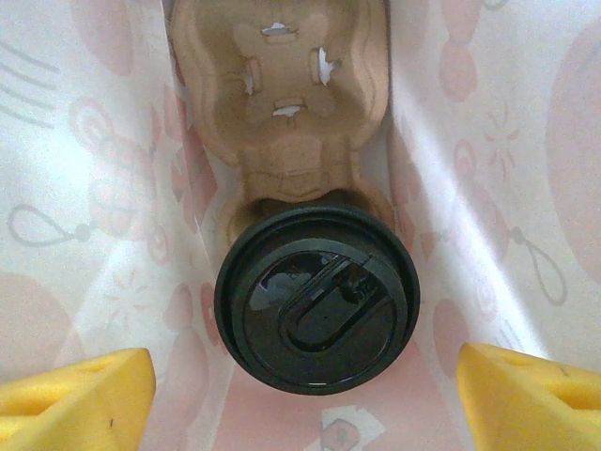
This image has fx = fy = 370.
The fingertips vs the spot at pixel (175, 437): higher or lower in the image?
In the image, the fingertips appear higher than the spot at pixel (175, 437).
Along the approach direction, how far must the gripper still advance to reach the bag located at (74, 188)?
That'd be 2.7 centimetres.
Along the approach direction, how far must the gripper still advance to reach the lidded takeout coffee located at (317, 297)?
That'd be 5.0 centimetres.
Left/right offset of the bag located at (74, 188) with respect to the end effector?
6.4 centimetres left.
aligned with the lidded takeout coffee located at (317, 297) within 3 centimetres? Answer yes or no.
Yes
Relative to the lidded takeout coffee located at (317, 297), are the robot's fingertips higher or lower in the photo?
In the photo, the robot's fingertips appear lower than the lidded takeout coffee located at (317, 297).
